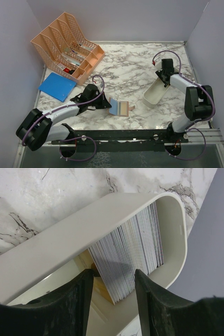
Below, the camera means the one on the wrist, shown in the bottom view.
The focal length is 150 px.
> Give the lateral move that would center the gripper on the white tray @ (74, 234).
left by 29 mm
